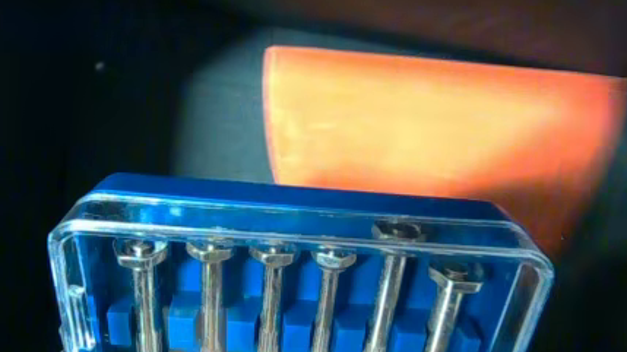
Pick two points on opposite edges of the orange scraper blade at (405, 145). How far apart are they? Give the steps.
Actual size ≈ 10.3 cm
Endpoints: (265, 130), (604, 168)
Apparent size = √((604 − 265)² + (168 − 130)²) = 341 px
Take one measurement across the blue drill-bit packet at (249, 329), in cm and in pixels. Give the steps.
Actual size ≈ 6.6 cm
Endpoints: (60, 329), (534, 329)
Apparent size = 534 − 60 = 474 px
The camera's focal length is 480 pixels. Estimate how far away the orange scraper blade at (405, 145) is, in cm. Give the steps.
Distance = focal length × actual size / apparent size = 480 × 10.3 / 341 = 14.5 cm
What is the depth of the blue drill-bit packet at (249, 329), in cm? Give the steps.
Distance = focal length × actual size / apparent size = 480 × 6.6 / 474 = 6.7 cm
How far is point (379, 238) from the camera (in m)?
0.063
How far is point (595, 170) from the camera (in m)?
0.143
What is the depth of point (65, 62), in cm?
13.4
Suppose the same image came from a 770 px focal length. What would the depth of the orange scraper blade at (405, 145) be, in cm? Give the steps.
Distance = focal length × actual size / apparent size = 770 × 10.3 / 341 = 23.3 cm
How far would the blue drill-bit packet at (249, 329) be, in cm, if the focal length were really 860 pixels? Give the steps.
Distance = focal length × actual size / apparent size = 860 × 6.6 / 474 = 12.0 cm
